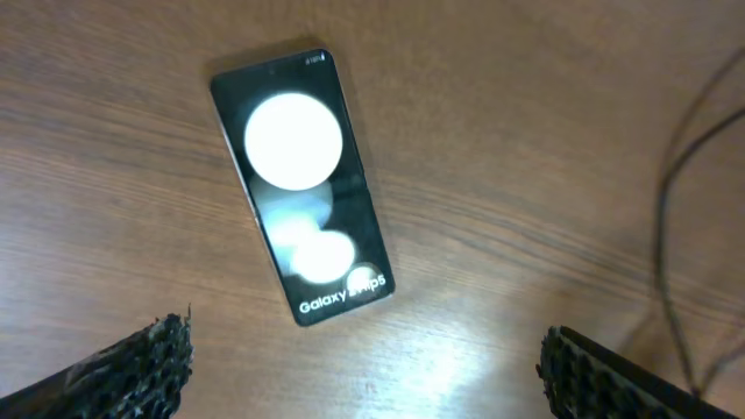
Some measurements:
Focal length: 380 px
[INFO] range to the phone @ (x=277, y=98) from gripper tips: 168 mm
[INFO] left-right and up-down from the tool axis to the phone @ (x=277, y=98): left: 55 mm and up: 34 mm
